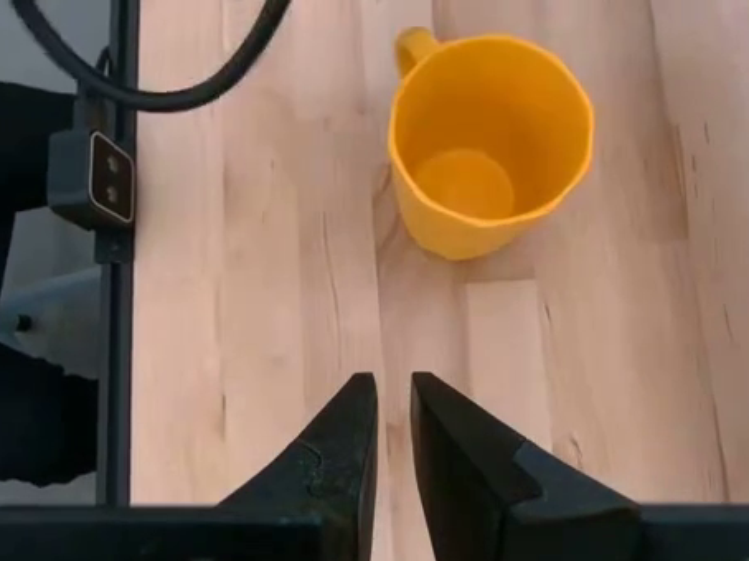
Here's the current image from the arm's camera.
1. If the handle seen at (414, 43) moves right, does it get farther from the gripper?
Yep
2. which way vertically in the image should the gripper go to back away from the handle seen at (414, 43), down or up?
Down
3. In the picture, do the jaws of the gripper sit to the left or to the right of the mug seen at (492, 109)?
Left
